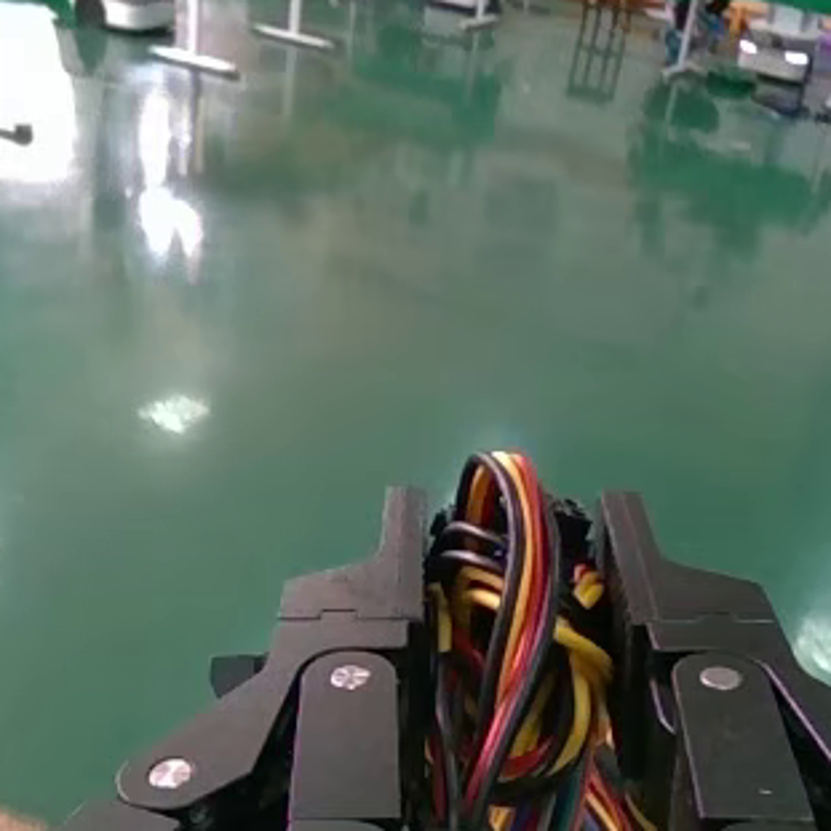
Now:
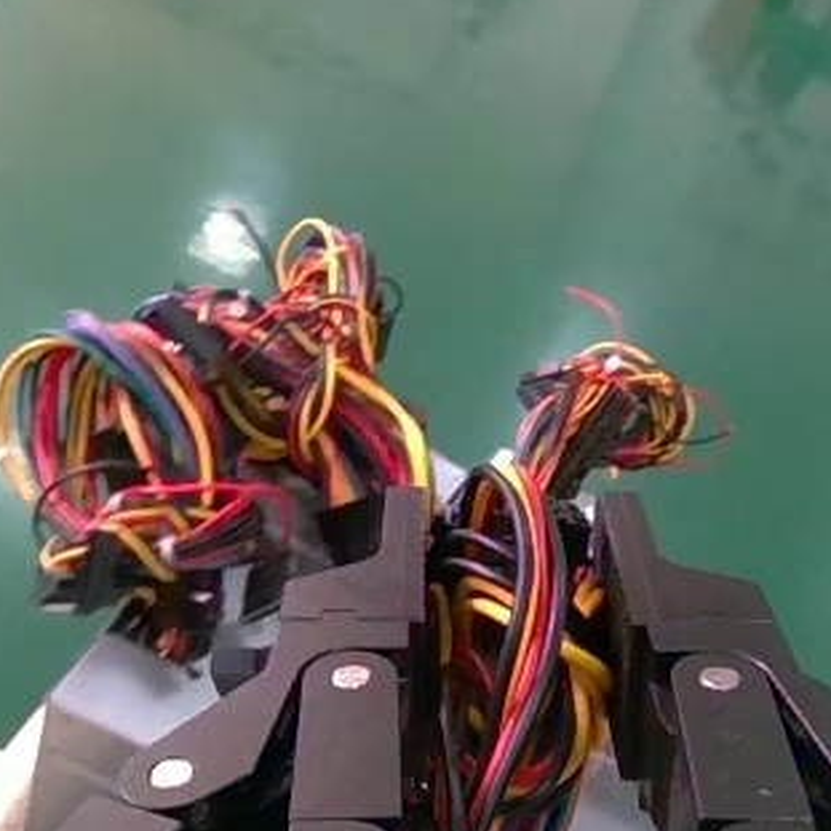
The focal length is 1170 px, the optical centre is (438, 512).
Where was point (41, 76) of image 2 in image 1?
[316, 380]
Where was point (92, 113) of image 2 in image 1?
[360, 409]
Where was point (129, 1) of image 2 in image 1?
[389, 306]
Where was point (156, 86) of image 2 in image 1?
[416, 380]
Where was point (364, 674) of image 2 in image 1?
on the gripper
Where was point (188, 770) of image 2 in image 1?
on the gripper
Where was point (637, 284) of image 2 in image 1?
out of view
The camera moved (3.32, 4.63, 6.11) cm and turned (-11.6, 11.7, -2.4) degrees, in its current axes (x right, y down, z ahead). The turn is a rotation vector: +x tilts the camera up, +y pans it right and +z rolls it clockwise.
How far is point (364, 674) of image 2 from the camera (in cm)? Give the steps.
Match in image 1: it moves with the camera, so can't triangulate
Depth by eye ≈ 10.9 cm
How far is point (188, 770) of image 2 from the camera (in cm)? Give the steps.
Match in image 1: it moves with the camera, so can't triangulate
Depth by eye ≈ 9.7 cm
